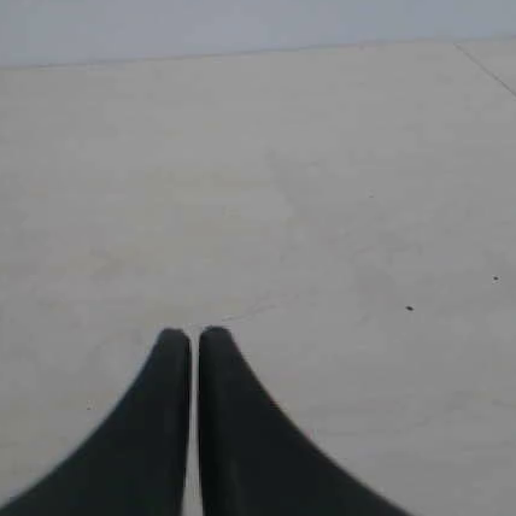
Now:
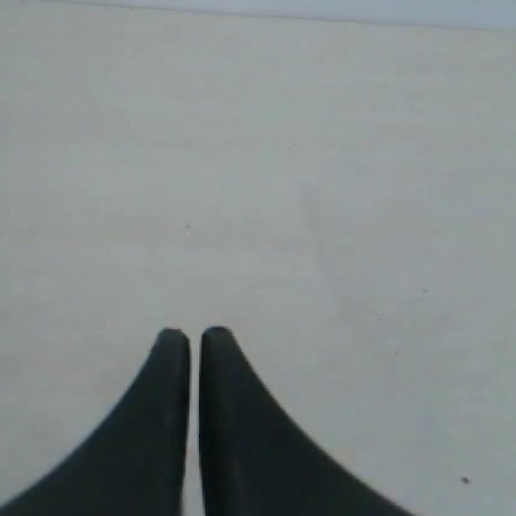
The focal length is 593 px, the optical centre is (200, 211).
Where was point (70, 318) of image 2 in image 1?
[65, 234]
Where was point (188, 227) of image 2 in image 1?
[163, 173]
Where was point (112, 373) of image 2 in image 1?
[100, 263]
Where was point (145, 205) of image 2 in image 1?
[127, 164]
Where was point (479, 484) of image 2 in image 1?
[419, 306]
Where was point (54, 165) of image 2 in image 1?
[54, 148]
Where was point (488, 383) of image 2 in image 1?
[426, 244]
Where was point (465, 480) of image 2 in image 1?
[407, 305]
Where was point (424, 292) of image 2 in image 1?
[367, 194]
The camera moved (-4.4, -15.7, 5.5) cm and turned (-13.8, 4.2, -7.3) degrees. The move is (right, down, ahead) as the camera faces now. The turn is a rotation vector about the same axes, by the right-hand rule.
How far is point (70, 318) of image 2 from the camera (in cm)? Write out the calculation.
In image 1: (65, 234)
Lens distortion: small
Corrected for the turn = (65, 234) rotated by (13.8, -4.2, 7.3) degrees = (22, 68)
Parallax in y = 68 − 318 = -250 px
Pixels from centre = 68 − 211 = -143 px
Depth = (focal length × move down − pixels from centre × move ahead) ÷ parallax = (593 × (-15.7) − (-143) × 5.5) ÷ (-250) = (-9310.1 − (-786.5)) ÷ (-250) = -8523.6 ÷ (-250) = 34.1 cm
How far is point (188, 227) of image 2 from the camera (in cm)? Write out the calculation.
In image 1: (163, 173)
Lens distortion: small
Corrected for the turn = (163, 173) rotated by (13.8, -4.2, 7.3) degrees = (131, 16)
Parallax in y = 16 − 227 = -211 px
Pixels from centre = 16 − 211 = -195 px
Depth = (focal length × move down − pixels from centre × move ahead) ÷ parallax = (593 × (-15.7) − (-195) × 5.5) ÷ (-211) = (-9310.1 − (-1072.5)) ÷ (-211) = -8237.6 ÷ (-211) = 39.0 cm
